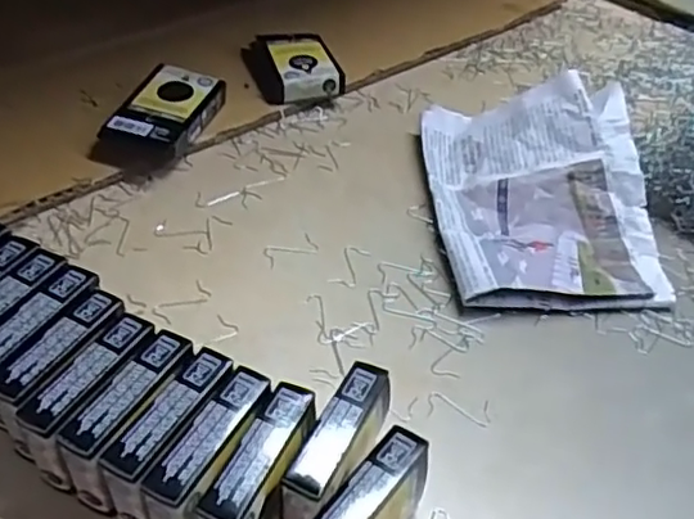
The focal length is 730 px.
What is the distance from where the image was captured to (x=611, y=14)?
74.7cm

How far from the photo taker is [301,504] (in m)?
0.311

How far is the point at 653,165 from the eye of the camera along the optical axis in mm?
525

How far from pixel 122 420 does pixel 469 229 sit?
0.850 feet

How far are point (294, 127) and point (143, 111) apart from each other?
11.5 centimetres

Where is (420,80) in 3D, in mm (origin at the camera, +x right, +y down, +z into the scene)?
(64, -155, 634)

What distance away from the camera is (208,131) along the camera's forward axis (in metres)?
0.547

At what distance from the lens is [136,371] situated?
0.340 metres

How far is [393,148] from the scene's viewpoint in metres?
0.566

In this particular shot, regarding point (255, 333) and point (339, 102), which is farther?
point (339, 102)

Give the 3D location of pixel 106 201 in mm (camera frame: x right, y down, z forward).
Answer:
(-163, -40, 498)

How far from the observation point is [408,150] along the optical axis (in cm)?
56.2

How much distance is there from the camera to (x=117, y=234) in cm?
47.9

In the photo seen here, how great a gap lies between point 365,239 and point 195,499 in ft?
0.763

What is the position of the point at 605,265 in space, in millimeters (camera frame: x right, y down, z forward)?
(170, 4, 481)

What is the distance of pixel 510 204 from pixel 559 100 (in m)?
0.087

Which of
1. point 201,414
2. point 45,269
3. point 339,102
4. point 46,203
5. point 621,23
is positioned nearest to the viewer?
point 201,414

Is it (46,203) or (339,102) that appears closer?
(46,203)

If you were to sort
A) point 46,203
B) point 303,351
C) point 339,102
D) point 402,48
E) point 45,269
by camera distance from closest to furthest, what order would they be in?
1. point 45,269
2. point 303,351
3. point 46,203
4. point 339,102
5. point 402,48

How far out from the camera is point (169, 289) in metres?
0.449

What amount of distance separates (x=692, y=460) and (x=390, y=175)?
0.898ft

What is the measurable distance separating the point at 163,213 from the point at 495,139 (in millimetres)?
243

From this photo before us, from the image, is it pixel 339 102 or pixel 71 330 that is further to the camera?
pixel 339 102
